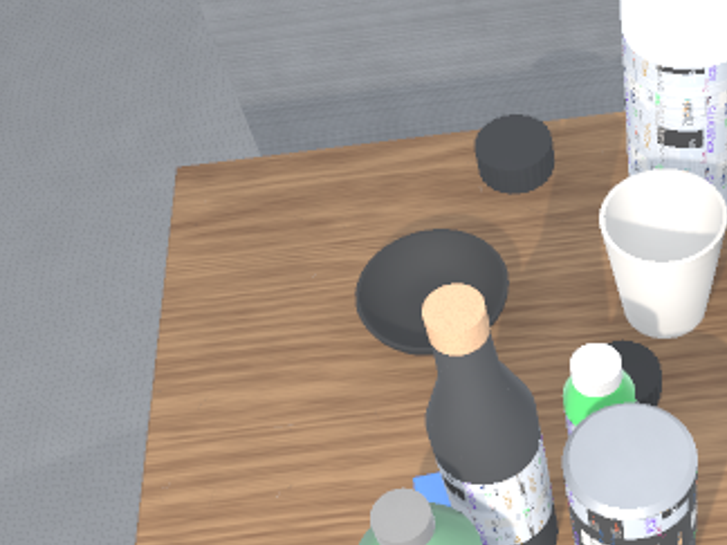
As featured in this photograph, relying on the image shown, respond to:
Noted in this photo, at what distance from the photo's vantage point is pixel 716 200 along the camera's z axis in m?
0.78

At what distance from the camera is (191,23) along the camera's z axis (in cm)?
214.4

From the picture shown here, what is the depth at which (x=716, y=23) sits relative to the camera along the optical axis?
0.73m

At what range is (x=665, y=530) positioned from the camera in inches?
25.40

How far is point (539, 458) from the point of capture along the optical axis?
666 millimetres

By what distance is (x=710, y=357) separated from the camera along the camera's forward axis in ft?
2.65

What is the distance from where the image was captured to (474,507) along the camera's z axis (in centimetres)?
67.6
